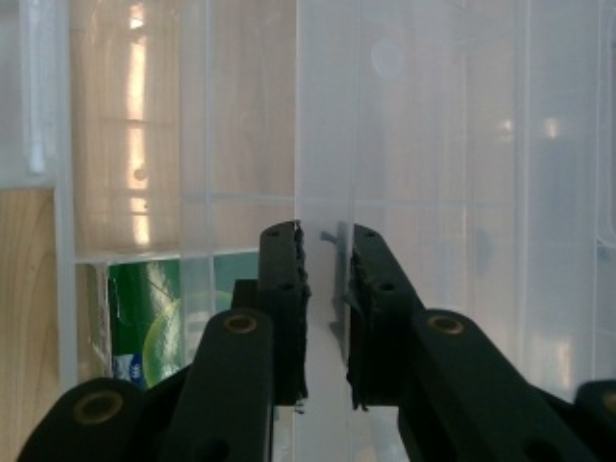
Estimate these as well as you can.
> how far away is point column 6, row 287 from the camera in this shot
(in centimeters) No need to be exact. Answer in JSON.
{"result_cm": 20}
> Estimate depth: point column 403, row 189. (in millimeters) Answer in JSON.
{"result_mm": 195}
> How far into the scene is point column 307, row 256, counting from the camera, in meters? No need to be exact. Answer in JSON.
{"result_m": 0.10}
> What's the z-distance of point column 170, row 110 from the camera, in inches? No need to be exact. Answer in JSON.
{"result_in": 10}
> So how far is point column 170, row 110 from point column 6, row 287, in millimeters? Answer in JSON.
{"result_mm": 131}
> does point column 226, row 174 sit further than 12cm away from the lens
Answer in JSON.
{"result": true}
